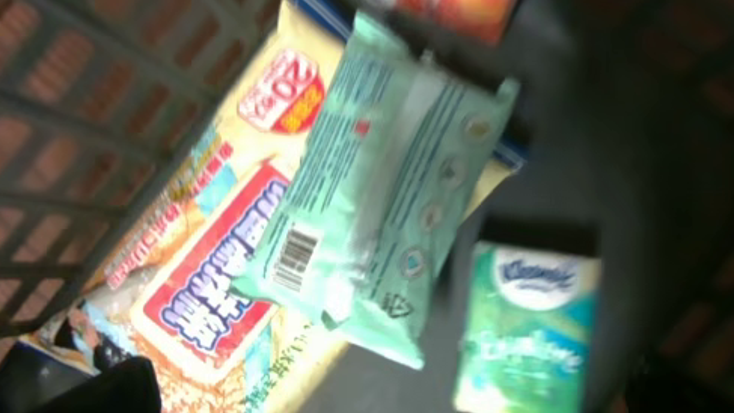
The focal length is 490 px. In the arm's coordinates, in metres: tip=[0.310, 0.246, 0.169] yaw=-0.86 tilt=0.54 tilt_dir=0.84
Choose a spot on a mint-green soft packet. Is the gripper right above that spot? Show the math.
Mint-green soft packet: at (359, 234)
Spot straight below the gripper: (403, 319)
Offset right in the picture ≈ -0.017 m
Offset up in the picture ≈ 0.032 m
Picture right, in the arm's axes = (cos(yaw), sin(yaw)) = (cos(-0.86), sin(-0.86)) = (0.652, -0.758)
Picture up, in the arm's axes = (-sin(yaw), cos(yaw)) = (0.758, 0.652)
Move = offset right × picture right + offset up × picture up = -0.017 × (0.652, -0.758) + 0.032 × (0.758, 0.652) = (0.013, 0.034) m
Goal = tip + move = (0.310, 0.246) + (0.013, 0.034) = (0.323, 0.280) m
Distance to move = √(0.013² + 0.034²) = 0.036 m
Lined up (within 0.02 m)? 0.036 ≥ 0.02, so no
